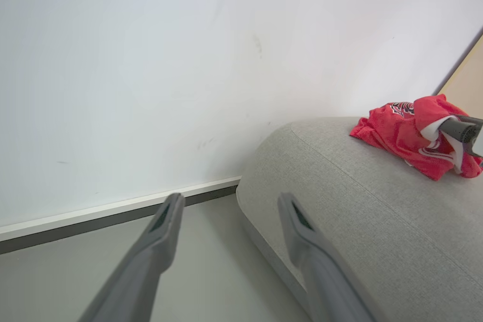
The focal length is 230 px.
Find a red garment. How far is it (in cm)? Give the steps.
Location: (399, 128)
Edges: (409, 164), (445, 97)
Size in pixels = √((445 - 409)² + (164 - 97)²) = 76 px
Physical size ≈ 11.7 cm
Distance = focal length × physical size / size in pixels = 230 × 11.7 / 76 = 35.4 cm
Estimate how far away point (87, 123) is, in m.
0.374
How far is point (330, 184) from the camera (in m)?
0.388
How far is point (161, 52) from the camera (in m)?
0.366
